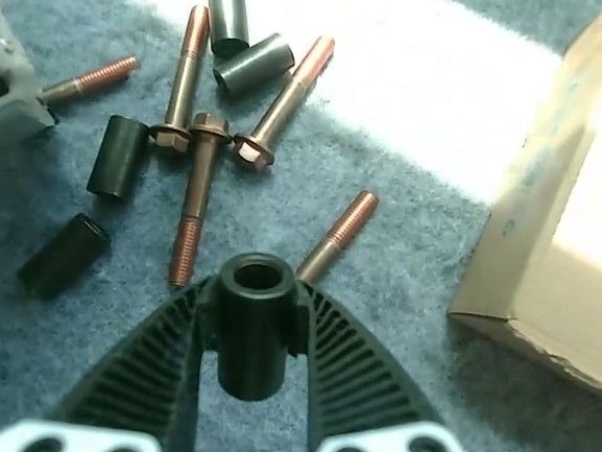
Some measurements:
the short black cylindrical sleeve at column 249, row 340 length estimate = 3.8 centimetres.
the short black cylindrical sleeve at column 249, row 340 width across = 1.8 centimetres.
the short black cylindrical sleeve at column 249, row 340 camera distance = 11.5 centimetres.
